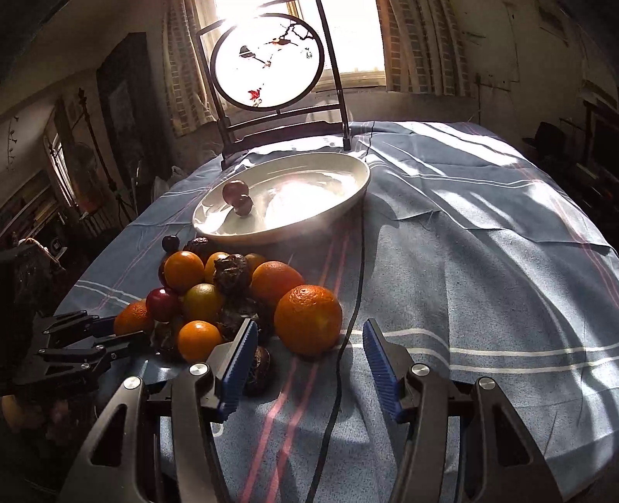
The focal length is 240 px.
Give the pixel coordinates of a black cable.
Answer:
(361,271)

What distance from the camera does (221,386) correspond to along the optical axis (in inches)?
2.80

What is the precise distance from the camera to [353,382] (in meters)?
0.120

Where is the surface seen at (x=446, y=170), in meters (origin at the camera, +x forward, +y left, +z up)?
(0.344, -0.235, 0.162)

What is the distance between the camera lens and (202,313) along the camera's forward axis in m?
0.172

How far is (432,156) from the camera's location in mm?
402

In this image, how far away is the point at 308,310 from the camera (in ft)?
0.457

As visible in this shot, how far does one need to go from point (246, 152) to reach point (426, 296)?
0.726 metres

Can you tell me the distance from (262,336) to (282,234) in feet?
0.340

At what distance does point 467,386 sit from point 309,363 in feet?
0.335

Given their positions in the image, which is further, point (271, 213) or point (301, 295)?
point (271, 213)

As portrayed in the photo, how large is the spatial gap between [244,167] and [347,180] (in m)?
0.301

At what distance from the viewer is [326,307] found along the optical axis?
0.141 meters

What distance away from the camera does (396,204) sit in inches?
10.78

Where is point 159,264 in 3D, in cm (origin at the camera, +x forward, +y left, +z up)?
(29.4, 21.9, -0.1)

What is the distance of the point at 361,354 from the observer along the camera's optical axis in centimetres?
13.5

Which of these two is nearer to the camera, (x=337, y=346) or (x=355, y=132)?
(x=337, y=346)

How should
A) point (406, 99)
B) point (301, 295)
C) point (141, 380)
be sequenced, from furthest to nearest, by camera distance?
point (406, 99) → point (301, 295) → point (141, 380)
